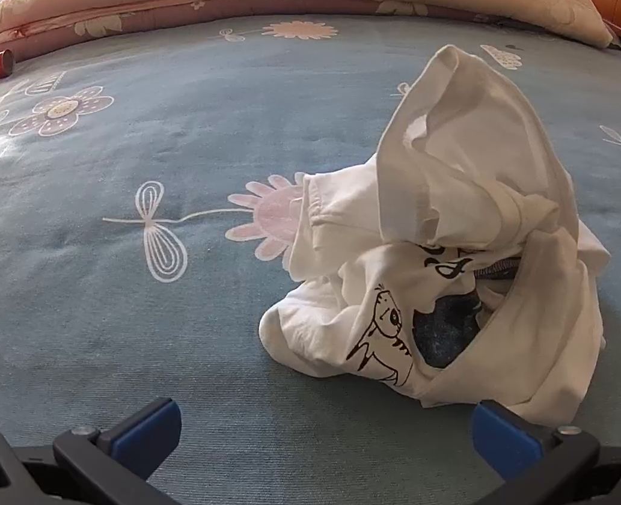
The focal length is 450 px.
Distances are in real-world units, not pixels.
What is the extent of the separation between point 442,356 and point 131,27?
1012mm

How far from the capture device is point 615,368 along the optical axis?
0.756 ft

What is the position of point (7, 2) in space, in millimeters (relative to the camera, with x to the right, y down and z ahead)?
(-753, -645, 797)

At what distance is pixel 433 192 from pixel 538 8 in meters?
0.99

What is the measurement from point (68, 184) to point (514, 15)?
0.99 meters

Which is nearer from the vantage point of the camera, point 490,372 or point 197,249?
point 490,372

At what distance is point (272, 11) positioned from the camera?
901mm

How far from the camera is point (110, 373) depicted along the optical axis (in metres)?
0.24

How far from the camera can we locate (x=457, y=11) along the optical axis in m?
0.90

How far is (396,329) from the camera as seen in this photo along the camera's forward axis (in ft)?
0.65

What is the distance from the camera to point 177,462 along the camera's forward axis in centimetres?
20.1

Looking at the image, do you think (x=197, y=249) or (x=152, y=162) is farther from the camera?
(x=152, y=162)

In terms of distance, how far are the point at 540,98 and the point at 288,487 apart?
0.62 metres

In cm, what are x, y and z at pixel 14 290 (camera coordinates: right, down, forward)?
(-22.6, 2.3, 28.7)

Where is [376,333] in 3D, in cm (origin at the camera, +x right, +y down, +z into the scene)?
(2.8, 3.5, 19.2)

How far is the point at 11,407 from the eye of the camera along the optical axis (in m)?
0.22

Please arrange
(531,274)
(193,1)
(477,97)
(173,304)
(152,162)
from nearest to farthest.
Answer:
1. (477,97)
2. (531,274)
3. (173,304)
4. (152,162)
5. (193,1)

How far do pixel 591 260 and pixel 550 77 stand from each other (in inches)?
22.39

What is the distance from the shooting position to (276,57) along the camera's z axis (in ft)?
2.10

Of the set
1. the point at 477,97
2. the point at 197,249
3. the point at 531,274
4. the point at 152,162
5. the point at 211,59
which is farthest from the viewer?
the point at 211,59

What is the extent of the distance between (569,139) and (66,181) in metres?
0.56

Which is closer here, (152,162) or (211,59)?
(152,162)

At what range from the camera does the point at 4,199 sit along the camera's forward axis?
1.256ft
